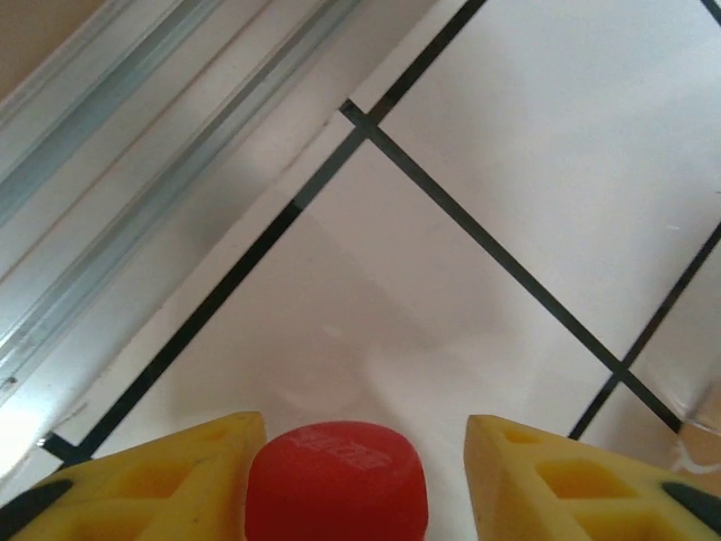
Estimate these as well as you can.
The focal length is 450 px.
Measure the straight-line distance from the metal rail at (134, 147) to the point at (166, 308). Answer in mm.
37 mm.
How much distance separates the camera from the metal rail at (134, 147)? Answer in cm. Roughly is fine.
10 cm.
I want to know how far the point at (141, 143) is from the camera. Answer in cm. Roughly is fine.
10 cm.
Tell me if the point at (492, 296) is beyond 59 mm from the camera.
Yes.
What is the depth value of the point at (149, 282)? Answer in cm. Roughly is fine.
10 cm.
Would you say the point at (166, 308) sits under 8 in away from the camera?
Yes.
